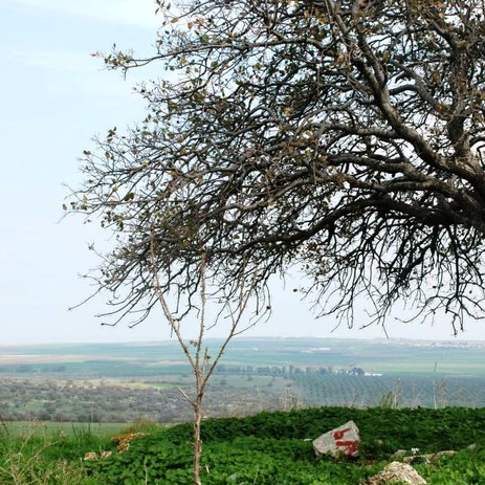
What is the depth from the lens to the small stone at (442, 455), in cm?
939.8
